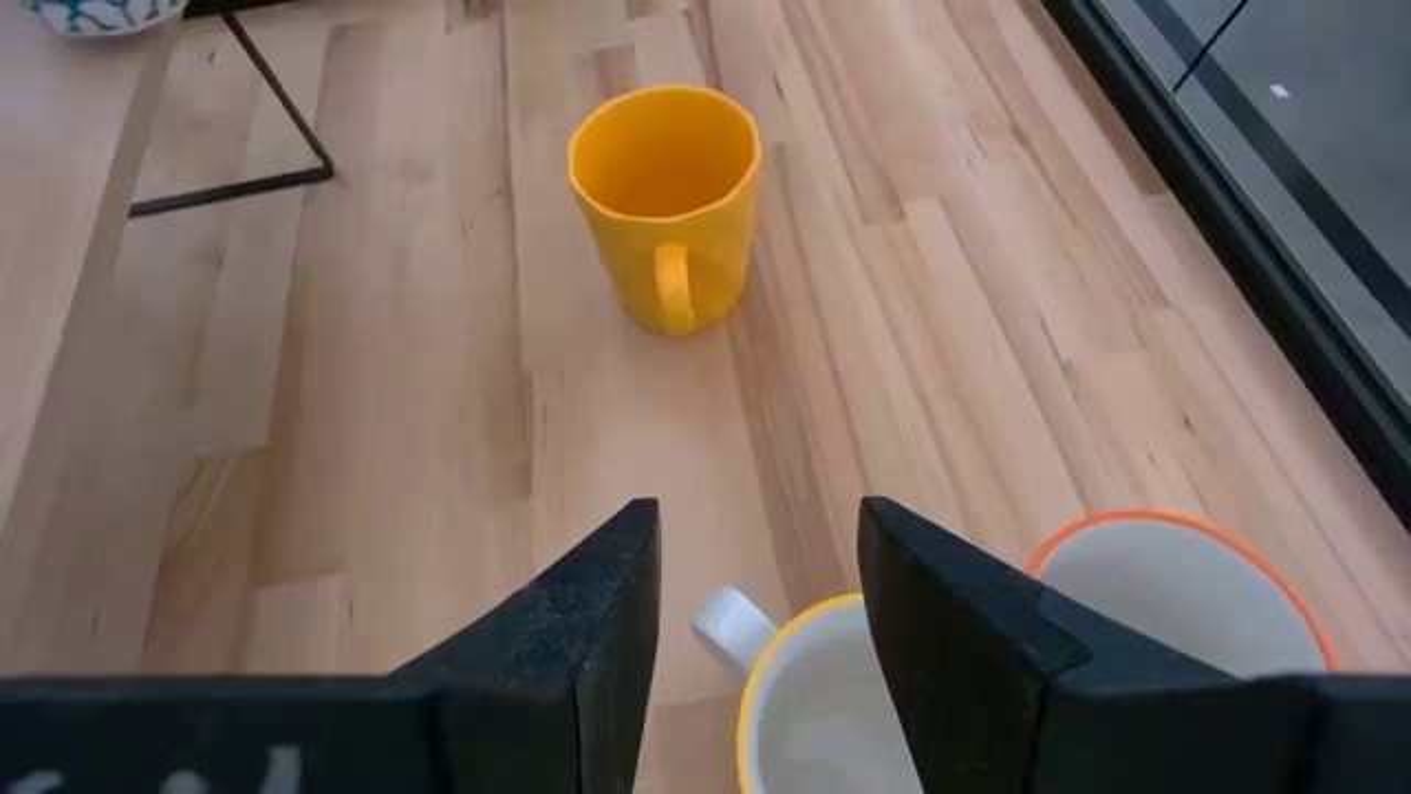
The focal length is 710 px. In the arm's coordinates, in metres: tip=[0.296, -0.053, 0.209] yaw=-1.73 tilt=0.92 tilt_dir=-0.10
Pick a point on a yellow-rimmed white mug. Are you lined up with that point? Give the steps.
Yellow-rimmed white mug: at (821, 742)
Spot straight below the gripper: (772, 671)
Error right in the picture ≈ 0.017 m
Error up in the picture ≈ -0.011 m
Picture right, in the arm's axes = (cos(yaw), sin(yaw)) = (cos(-1.73), sin(-1.73)) = (-0.159, -0.987)
Picture up, in the arm's axes = (-sin(yaw), cos(yaw)) = (0.987, -0.159)
Move = error right × picture right + error up × picture up = 0.017 × (-0.159, -0.987) + (-0.011) × (0.987, -0.159) = (-0.014, -0.015) m
Target = tip + move = (0.296, -0.053) + (-0.014, -0.015) = (0.282, -0.068) m
Length of the move = √((-0.014)² + (-0.015)²) = 0.021 m
Lined up (within 0.02 m)? 0.021 ≥ 0.02, so no
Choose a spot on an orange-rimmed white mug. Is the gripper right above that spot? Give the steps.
Orange-rimmed white mug: at (1149, 565)
Spot straight below the gripper: (772, 671)
Error right in the picture ≈ 0.121 m
Error up in the picture ≈ 0.034 m
Picture right, in the arm's axes = (cos(yaw), sin(yaw)) = (cos(-1.73), sin(-1.73)) = (-0.159, -0.987)
Picture up, in the arm's axes = (-sin(yaw), cos(yaw)) = (0.987, -0.159)
Move = error right × picture right + error up × picture up = 0.121 × (-0.159, -0.987) + 0.034 × (0.987, -0.159) = (0.014, -0.125) m
Target = tip + move = (0.296, -0.053) + (0.014, -0.125) = (0.310, -0.178) m
Length of the move = √(0.014² + (-0.125)²) = 0.126 m
Lined up (within 0.02 m)? 0.126 ≥ 0.02, so no
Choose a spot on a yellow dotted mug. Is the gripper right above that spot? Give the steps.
Yellow dotted mug: at (664, 146)
Spot straight below the gripper: (772, 671)
Error right in the picture ≈ -0.043 m
Error up in the picture ≈ 0.257 m
Picture right, in the arm's axes = (cos(yaw), sin(yaw)) = (cos(-1.73), sin(-1.73)) = (-0.159, -0.987)
Picture up, in the arm's axes = (-sin(yaw), cos(yaw)) = (0.987, -0.159)
Move = error right × picture right + error up × picture up = -0.043 × (-0.159, -0.987) + 0.257 × (0.987, -0.159) = (0.260, 0.002) m
Target = tip + move = (0.296, -0.053) + (0.260, 0.002) = (0.556, -0.051) m
Length of the move = √(0.260² + 0.002²) = 0.260 m
Lined up (within 0.02 m)? 0.260 ≥ 0.02, so no
